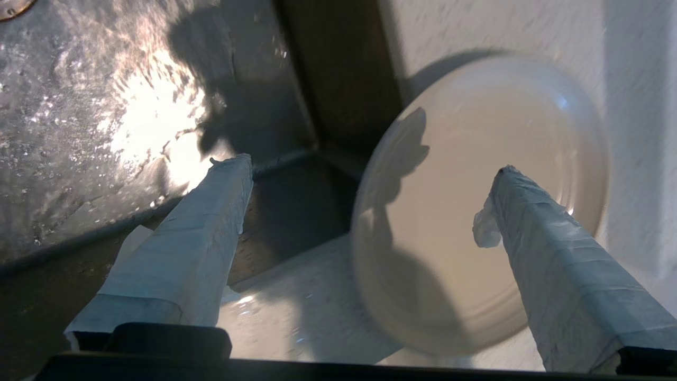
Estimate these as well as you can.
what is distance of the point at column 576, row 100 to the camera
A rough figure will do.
That's 0.21 m.

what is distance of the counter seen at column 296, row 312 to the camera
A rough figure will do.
That's 0.22 m.

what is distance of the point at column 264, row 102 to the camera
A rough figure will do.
That's 0.39 m.

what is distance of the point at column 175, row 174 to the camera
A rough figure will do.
That's 0.37 m.

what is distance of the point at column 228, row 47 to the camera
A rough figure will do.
That's 0.37 m.

